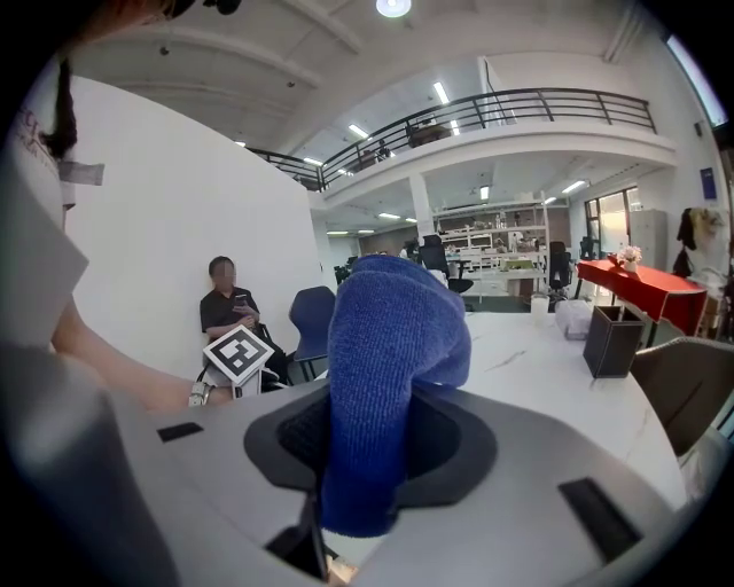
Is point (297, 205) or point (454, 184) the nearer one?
point (297, 205)

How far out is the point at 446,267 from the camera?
2.439m

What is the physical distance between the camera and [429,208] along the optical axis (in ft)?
9.667

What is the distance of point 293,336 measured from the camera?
1867mm

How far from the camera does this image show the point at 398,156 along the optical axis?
9.105ft

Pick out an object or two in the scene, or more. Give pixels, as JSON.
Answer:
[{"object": "blue cloth", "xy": [383, 343]}]

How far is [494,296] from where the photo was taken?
278.4 cm

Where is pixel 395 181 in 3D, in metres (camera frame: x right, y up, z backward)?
(0.496, 2.247, -3.078)

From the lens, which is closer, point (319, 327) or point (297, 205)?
point (319, 327)

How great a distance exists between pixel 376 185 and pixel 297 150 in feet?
12.918

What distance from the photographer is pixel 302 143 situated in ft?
14.102

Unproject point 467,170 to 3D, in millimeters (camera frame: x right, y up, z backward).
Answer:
(1924, 2461, -2730)

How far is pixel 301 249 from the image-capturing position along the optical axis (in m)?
2.014

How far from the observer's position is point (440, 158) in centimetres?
248.2

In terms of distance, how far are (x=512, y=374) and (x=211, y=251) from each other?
198.4 centimetres

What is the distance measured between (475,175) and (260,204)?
4.135m

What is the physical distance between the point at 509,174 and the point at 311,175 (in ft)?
16.213

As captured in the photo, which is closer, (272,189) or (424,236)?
(272,189)
